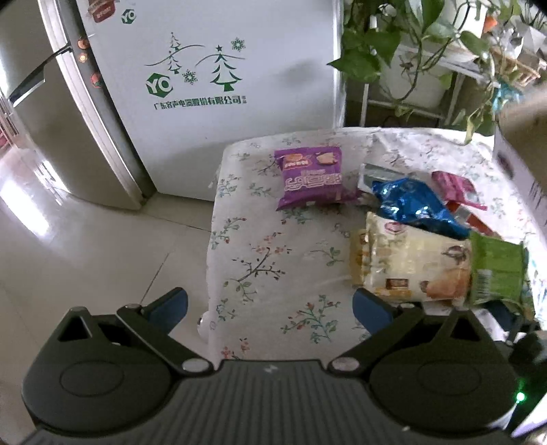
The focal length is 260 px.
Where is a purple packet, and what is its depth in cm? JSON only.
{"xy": [312, 176], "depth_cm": 29.0}
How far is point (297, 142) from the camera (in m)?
0.402
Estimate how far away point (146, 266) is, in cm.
63.2
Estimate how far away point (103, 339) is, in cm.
6.2
